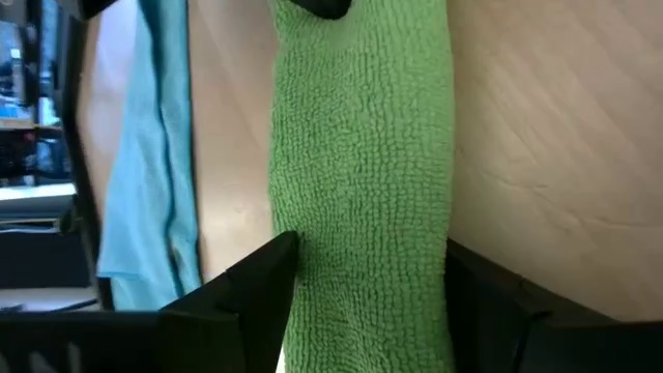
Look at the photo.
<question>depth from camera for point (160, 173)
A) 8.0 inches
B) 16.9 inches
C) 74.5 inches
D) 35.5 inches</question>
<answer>A</answer>
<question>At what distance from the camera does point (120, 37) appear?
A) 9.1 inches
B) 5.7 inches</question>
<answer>A</answer>
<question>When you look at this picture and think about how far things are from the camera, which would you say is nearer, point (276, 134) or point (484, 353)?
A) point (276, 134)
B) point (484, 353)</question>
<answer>B</answer>
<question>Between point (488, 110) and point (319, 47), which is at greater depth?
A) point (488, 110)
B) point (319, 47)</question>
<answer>B</answer>
